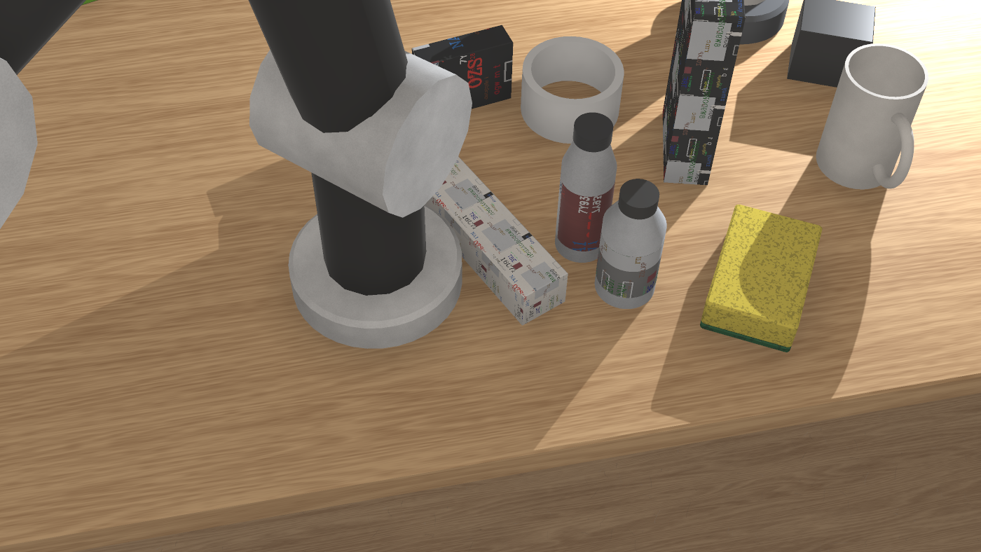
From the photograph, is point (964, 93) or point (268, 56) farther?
point (964, 93)

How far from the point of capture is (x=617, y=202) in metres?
0.939

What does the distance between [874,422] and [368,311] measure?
3.306ft

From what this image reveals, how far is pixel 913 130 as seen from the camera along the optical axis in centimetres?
112.7

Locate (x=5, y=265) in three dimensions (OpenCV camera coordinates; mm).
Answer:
(-402, -8, 1013)

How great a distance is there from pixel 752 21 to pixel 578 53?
177mm

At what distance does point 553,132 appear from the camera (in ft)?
3.620

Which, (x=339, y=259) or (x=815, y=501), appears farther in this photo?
(x=815, y=501)

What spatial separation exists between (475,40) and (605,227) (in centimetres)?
24.9

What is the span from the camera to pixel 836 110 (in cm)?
104.4

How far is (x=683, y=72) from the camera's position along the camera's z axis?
0.982 meters

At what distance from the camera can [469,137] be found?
111.3 cm

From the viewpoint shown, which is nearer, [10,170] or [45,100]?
[10,170]

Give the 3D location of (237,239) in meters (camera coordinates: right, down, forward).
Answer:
(-0.214, -0.031, 1.034)

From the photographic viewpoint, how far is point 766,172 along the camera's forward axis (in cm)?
109.1

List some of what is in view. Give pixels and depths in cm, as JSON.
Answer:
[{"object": "mug", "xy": [872, 118], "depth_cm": 101.5}]

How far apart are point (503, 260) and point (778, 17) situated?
0.415 meters

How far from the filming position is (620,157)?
1.100 m
